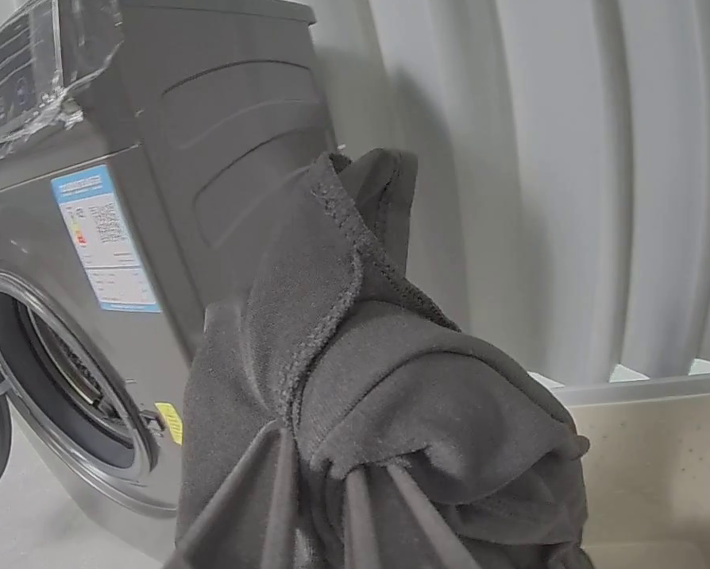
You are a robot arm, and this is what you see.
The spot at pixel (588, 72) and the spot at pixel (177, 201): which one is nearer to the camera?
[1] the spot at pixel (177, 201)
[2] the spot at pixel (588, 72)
[1]
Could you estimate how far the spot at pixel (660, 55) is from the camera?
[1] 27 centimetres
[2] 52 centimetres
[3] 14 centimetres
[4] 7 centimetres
[2]
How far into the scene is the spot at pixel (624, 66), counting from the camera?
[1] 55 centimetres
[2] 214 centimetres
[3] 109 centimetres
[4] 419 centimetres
[1]
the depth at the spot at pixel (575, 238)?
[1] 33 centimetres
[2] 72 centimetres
[2]
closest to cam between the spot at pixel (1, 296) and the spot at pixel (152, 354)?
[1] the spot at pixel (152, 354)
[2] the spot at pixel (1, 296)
[1]
